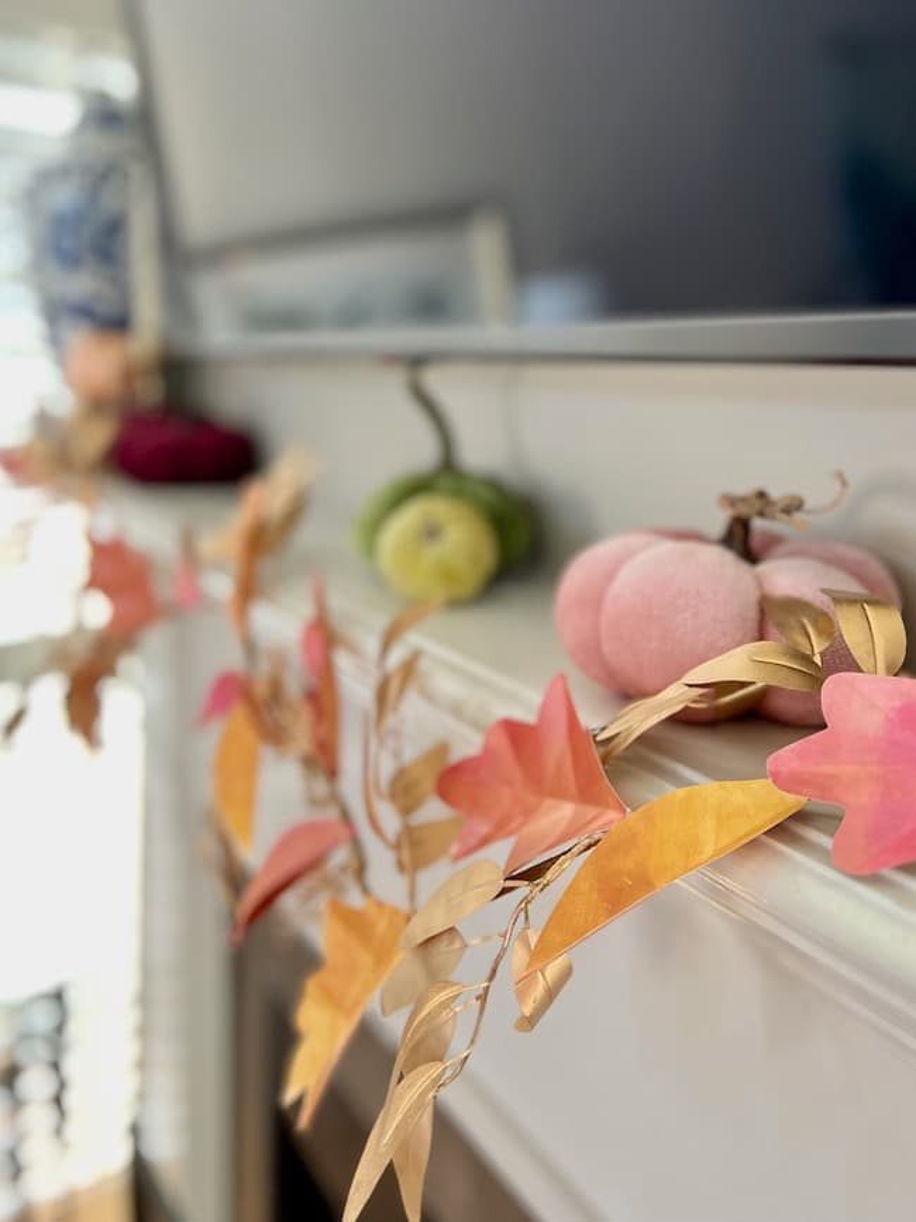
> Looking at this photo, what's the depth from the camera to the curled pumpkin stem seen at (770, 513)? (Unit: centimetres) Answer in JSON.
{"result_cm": 62.7}
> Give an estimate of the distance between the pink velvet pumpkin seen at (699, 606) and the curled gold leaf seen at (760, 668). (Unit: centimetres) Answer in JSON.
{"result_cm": 7.0}
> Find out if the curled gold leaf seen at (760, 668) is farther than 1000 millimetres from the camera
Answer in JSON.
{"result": false}
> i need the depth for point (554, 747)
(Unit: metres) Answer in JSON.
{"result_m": 0.558}
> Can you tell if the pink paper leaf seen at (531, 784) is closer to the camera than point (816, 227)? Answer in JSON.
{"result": true}
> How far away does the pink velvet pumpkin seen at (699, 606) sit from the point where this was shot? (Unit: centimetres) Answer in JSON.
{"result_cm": 59.9}
